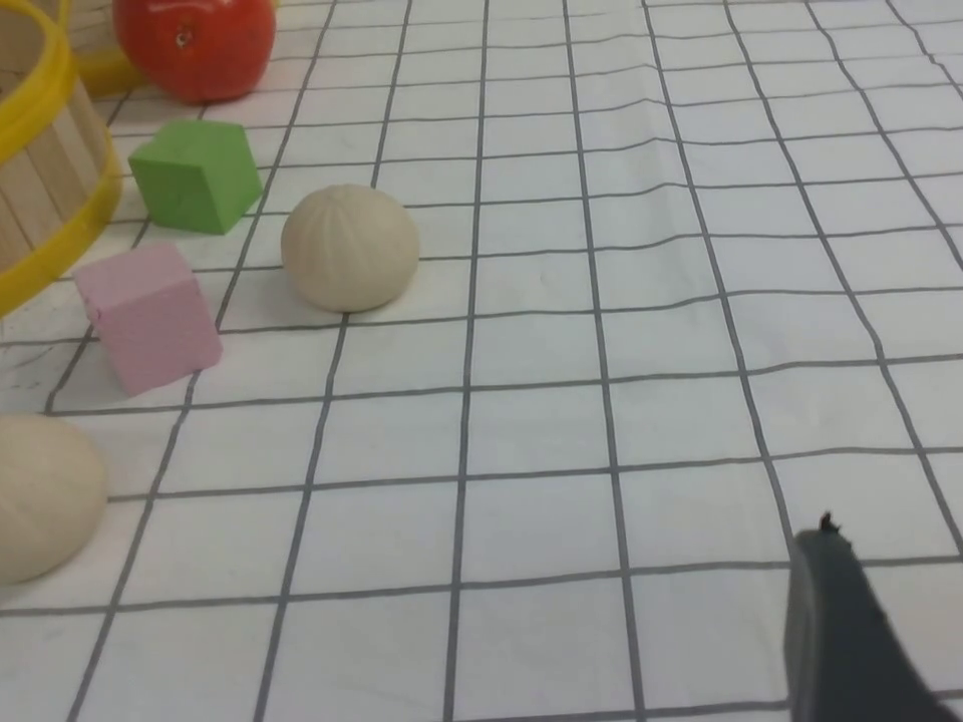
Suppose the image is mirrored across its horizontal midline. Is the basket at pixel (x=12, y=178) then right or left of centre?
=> left
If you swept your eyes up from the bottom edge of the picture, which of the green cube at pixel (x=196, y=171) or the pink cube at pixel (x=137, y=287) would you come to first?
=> the pink cube
